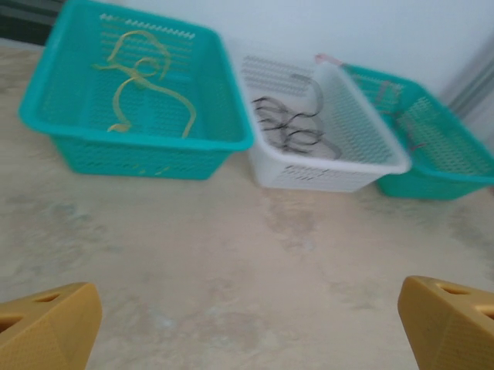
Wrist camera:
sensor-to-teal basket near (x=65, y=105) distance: 408 millimeters.
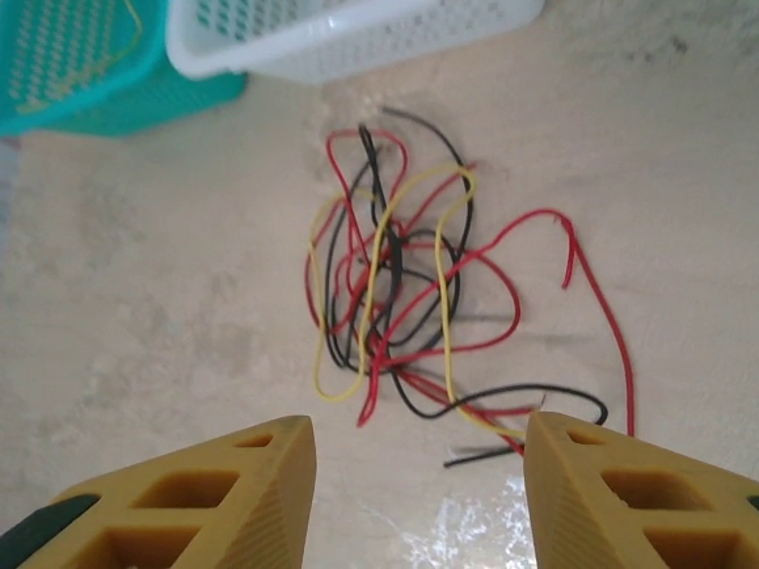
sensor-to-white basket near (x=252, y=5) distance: 385 millimeters.
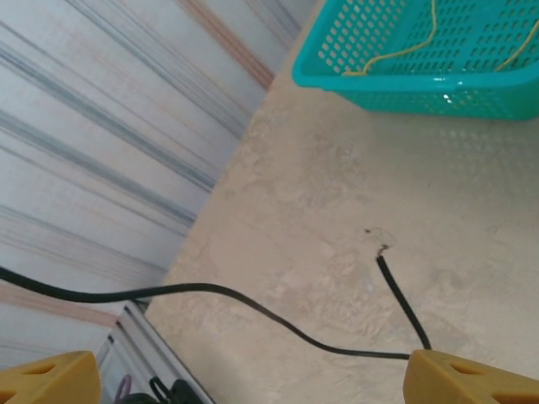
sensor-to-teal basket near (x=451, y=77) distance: 296 millimeters.
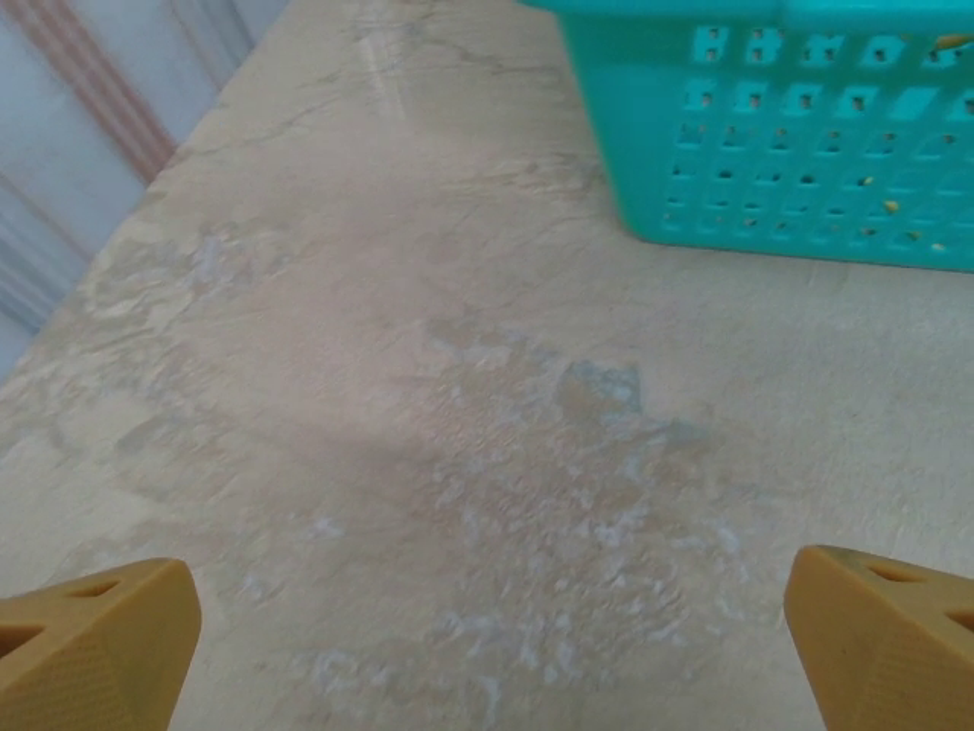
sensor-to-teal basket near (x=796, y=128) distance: 133 millimeters.
